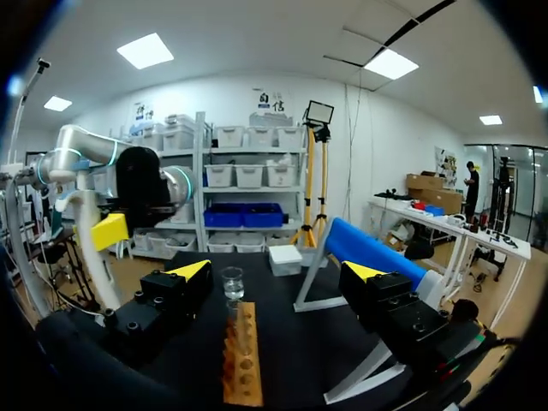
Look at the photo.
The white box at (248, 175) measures 0.26 m across.
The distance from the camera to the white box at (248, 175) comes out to 1.76 m.
